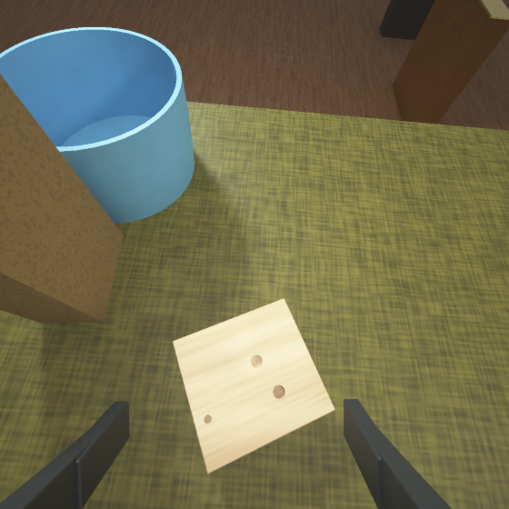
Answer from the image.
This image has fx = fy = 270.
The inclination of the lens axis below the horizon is 64 deg.
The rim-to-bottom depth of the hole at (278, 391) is 6 mm.
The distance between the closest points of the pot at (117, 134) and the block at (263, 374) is 116 mm.
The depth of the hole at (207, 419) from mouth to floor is 3 mm.
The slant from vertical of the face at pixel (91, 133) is 90 deg.
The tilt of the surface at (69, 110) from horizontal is 87 deg.
